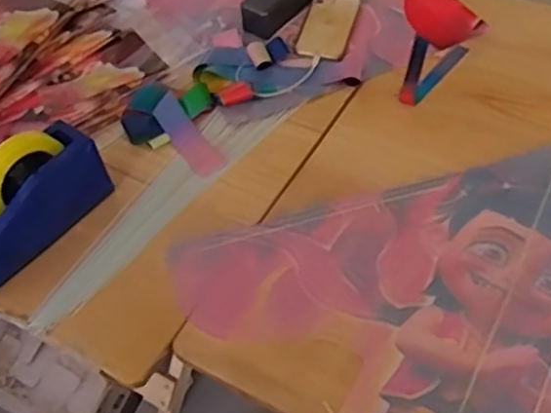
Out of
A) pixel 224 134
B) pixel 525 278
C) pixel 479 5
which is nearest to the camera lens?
pixel 525 278

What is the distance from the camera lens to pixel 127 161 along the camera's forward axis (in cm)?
88.0

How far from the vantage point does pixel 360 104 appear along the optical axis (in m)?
0.925

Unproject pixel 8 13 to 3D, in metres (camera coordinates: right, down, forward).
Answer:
(-0.380, -0.275, 0.956)

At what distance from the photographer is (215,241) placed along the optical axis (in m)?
0.796

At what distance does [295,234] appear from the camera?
2.617ft

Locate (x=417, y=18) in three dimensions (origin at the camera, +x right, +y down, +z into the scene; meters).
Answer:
(0.216, -0.285, 1.028)

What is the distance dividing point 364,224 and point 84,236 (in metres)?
0.335

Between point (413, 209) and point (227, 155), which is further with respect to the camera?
point (227, 155)

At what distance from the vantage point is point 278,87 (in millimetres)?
953

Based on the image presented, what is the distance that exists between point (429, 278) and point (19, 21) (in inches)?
26.08

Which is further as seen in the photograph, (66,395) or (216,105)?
(216,105)

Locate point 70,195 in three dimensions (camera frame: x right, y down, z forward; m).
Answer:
(-0.243, -0.013, 0.799)

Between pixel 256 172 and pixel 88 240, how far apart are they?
0.730 ft

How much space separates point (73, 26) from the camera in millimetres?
986

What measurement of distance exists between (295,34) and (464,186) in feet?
1.196

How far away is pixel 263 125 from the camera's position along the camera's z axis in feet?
3.004

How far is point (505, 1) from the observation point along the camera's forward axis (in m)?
1.021

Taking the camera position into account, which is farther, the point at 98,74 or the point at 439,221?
the point at 98,74

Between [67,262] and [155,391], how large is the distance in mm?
414

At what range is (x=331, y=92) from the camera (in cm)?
94.1

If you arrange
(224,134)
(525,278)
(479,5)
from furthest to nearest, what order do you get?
1. (479,5)
2. (224,134)
3. (525,278)

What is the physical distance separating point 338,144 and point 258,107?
0.126m
